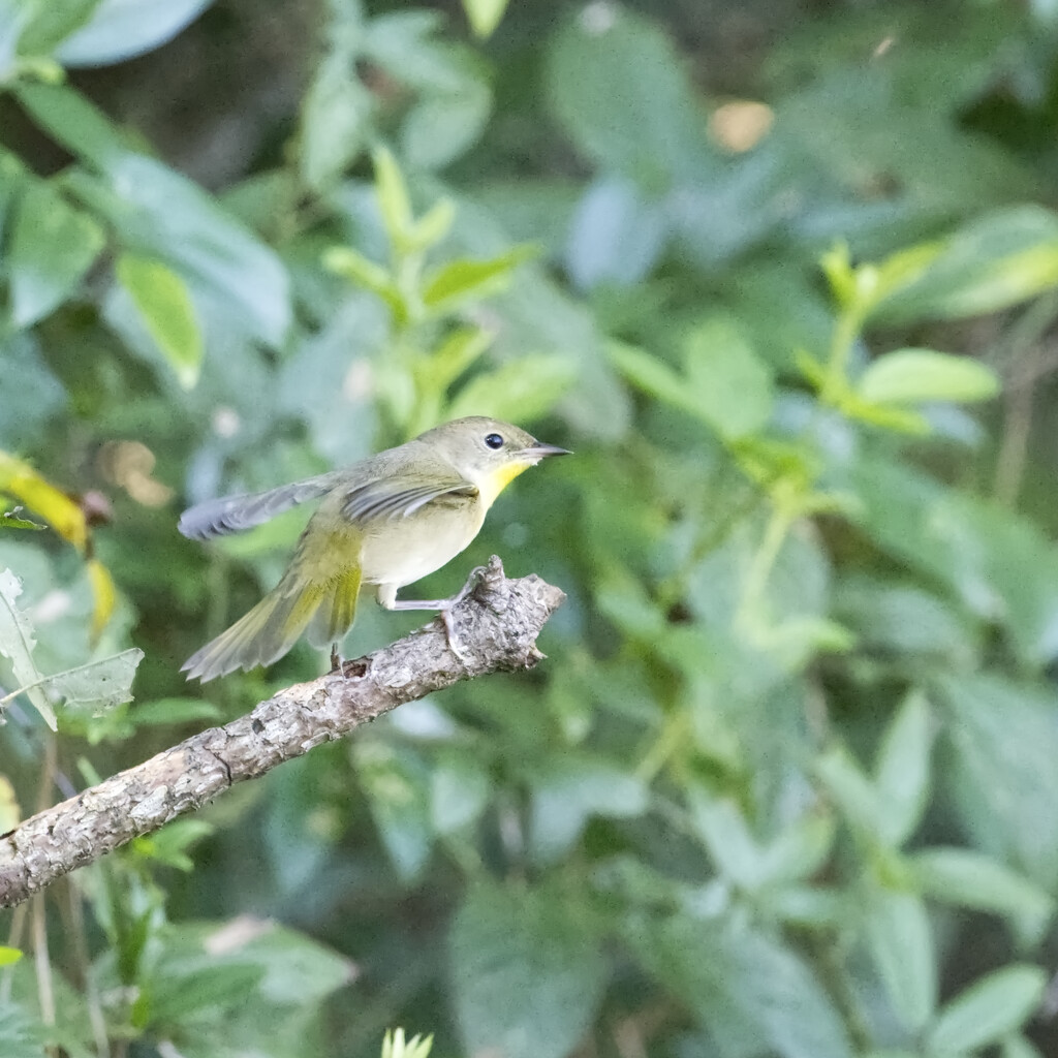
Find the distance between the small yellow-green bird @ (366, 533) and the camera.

The small yellow-green bird @ (366, 533) sits about 472 mm away.

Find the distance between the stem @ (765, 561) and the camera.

The stem @ (765, 561) sits about 668 mm away.

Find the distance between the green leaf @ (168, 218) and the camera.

The green leaf @ (168, 218) sits about 596 mm away.

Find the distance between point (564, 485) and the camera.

Point (564, 485) sits about 716 mm away.

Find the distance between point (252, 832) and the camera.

Point (252, 832) sits about 722 mm away.

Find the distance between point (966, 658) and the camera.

Point (966, 658) sits about 792 mm away.

